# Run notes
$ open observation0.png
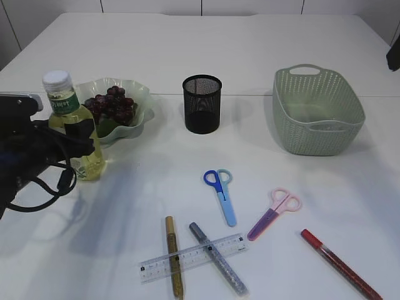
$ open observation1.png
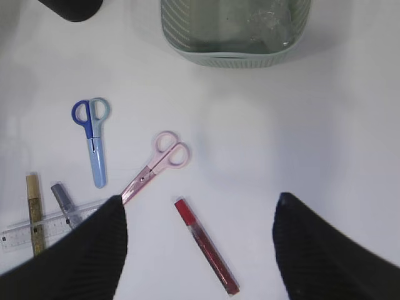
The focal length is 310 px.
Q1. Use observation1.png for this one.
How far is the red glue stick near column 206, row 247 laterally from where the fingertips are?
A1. Right 0.013 meters

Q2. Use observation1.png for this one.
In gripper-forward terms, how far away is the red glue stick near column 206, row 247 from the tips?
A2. 0.190 meters

